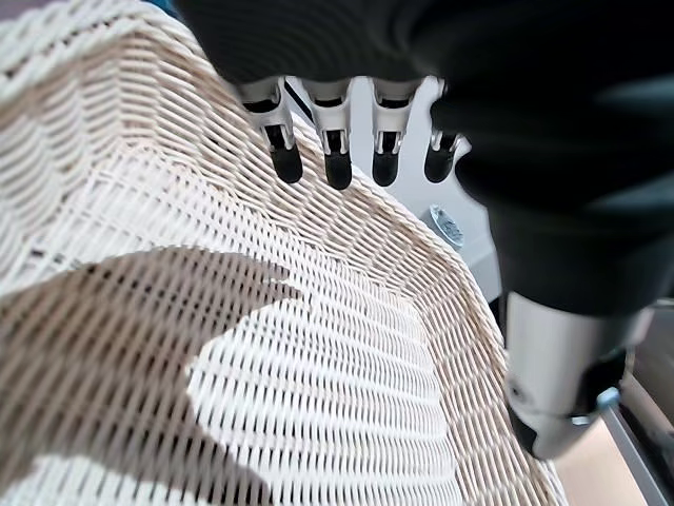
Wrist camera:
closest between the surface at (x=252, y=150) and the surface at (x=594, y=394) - The surface at (x=594, y=394).
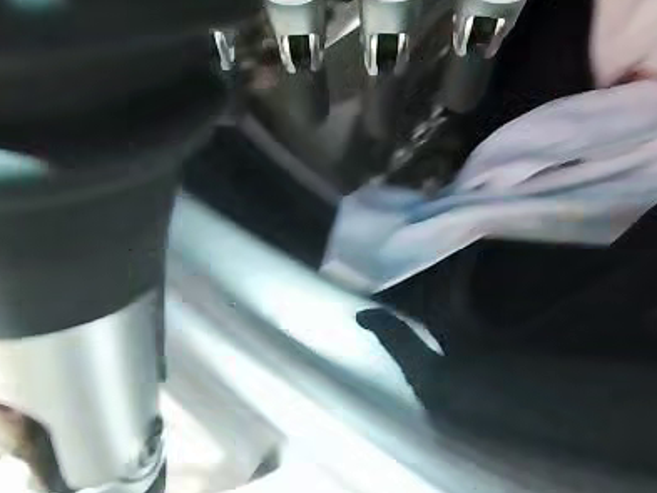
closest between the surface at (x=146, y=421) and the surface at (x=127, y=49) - The surface at (x=127, y=49).
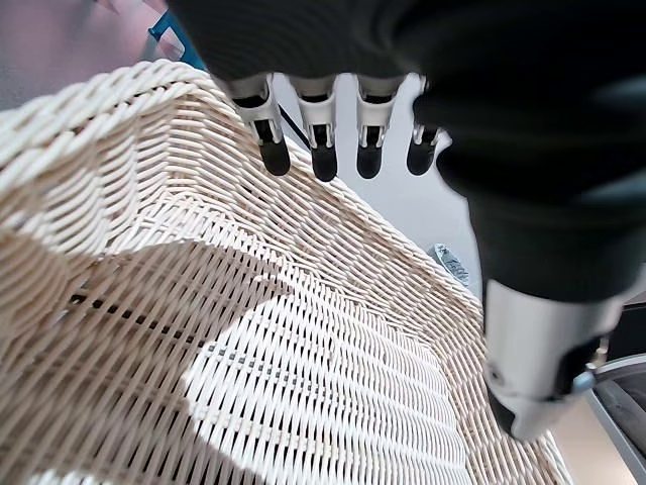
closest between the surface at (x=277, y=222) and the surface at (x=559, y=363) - The surface at (x=559, y=363).
